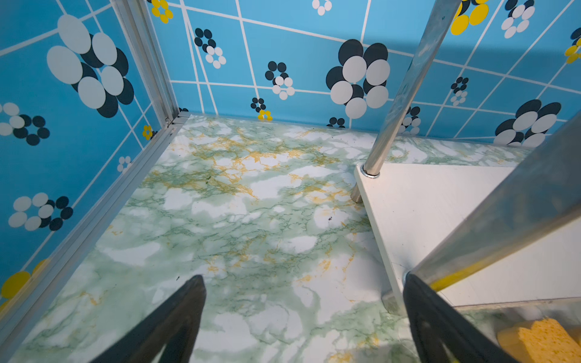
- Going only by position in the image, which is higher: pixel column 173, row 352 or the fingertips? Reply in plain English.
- The fingertips are higher in the image.
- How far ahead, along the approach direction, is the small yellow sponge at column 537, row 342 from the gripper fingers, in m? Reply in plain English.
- The axial distance from the jaws to the small yellow sponge at column 537, row 342 is 0.051 m.
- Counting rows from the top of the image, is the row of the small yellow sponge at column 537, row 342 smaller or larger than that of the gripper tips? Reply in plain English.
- The row number is larger for the small yellow sponge at column 537, row 342.
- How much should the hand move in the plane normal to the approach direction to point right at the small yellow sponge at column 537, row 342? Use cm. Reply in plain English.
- To center the small yellow sponge at column 537, row 342 on the tool axis, the gripper moves 25.1 cm to the right and 16.6 cm down.
